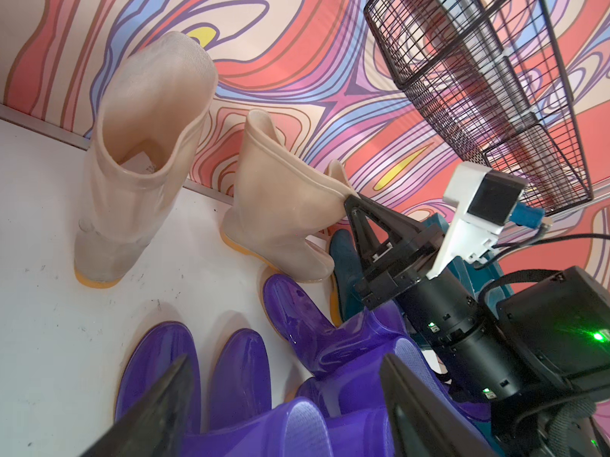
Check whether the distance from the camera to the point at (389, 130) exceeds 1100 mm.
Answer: nope
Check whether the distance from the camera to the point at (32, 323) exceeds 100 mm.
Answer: yep
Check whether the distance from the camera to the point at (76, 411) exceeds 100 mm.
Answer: yep
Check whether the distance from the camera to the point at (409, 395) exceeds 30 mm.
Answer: yep
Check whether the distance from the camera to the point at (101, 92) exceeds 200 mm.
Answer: yep
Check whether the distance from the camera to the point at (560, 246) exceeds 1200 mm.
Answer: nope
